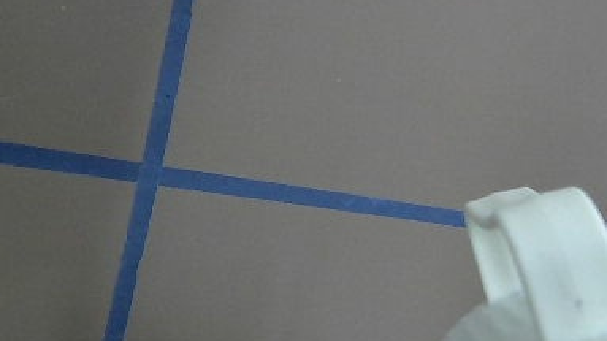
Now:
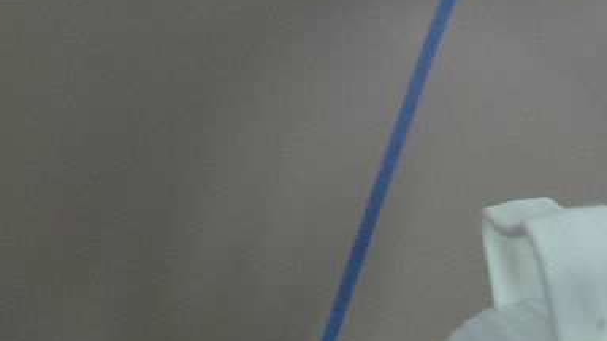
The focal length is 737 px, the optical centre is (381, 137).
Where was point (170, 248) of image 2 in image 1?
out of view
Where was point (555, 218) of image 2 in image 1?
moved
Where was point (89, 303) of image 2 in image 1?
out of view
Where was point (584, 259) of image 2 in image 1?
moved
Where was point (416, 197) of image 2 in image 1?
out of view
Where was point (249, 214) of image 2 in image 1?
out of view
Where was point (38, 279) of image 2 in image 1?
out of view
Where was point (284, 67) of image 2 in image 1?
out of view
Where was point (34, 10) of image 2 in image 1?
out of view
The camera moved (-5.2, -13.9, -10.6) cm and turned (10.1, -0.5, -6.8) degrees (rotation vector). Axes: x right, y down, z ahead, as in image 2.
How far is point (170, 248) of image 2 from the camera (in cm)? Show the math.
In image 1: out of view, so can't triangulate
Depth: about 41.6 cm
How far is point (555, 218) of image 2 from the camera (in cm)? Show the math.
In image 1: it moved, so can't triangulate
Depth: about 14.3 cm
